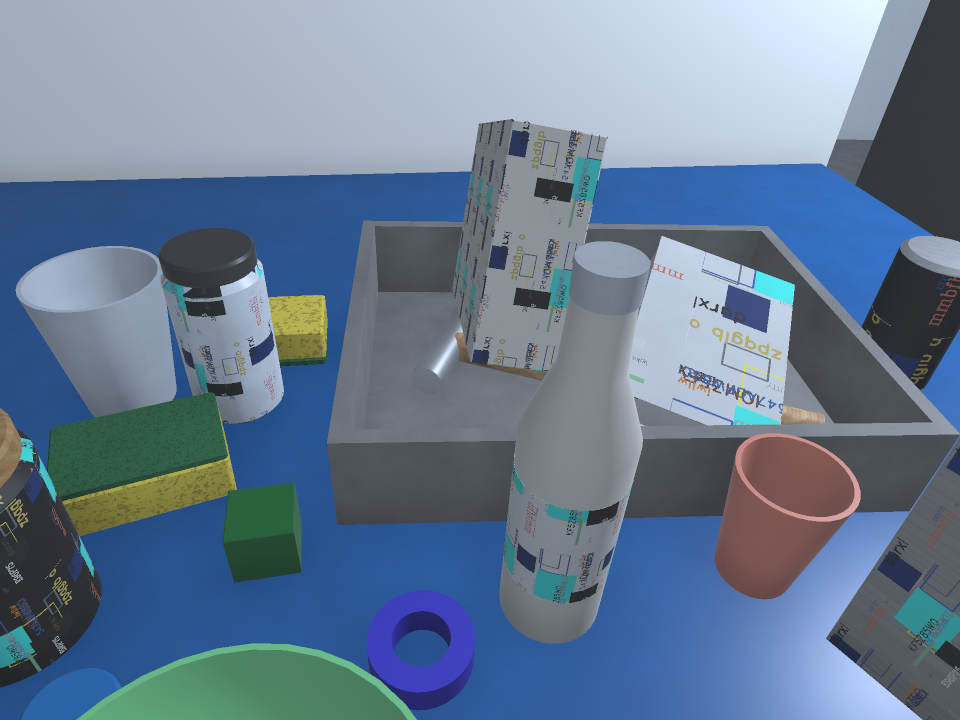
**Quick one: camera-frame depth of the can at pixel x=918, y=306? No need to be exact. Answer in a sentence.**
The distance between the lens and the can at pixel x=918, y=306 is 529 mm.

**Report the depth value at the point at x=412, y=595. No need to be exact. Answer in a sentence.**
From the viewpoint of this photo, the point at x=412, y=595 is 377 mm away.

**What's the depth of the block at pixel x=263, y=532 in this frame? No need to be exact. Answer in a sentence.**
From the viewpoint of this photo, the block at pixel x=263, y=532 is 382 mm away.

